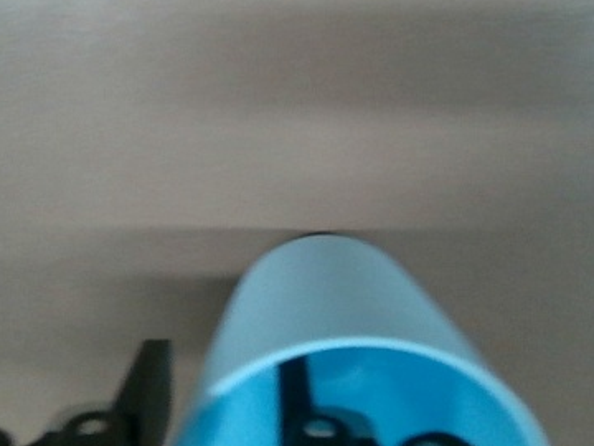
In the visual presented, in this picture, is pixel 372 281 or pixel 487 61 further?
pixel 487 61

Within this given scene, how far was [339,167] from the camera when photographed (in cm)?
19.2

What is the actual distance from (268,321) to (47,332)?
9.8 cm

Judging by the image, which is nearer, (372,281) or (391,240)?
(372,281)

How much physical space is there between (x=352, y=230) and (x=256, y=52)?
6.2cm

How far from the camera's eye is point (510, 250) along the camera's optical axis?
0.20 meters

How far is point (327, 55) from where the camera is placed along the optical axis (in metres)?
0.18

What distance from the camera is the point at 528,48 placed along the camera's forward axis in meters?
0.18

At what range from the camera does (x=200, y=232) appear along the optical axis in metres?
0.20

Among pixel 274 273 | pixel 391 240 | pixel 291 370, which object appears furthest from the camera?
pixel 391 240

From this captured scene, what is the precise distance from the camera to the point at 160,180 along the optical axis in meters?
0.19

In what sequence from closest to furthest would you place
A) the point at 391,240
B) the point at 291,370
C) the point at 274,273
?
1. the point at 291,370
2. the point at 274,273
3. the point at 391,240

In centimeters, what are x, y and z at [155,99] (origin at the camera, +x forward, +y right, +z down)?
(18.2, -4.1, -3.6)

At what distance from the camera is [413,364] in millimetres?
195

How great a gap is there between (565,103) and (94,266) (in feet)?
0.49

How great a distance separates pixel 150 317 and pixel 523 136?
128mm

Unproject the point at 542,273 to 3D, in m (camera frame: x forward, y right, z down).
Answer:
(0.207, 0.077, 0.015)

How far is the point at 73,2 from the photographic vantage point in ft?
0.56

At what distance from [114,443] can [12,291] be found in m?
0.10

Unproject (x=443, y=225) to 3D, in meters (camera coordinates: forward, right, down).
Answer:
(0.200, 0.045, 0.000)

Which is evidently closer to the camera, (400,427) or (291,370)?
(291,370)

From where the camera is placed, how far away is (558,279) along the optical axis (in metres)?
0.21

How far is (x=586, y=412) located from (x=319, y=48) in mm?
151
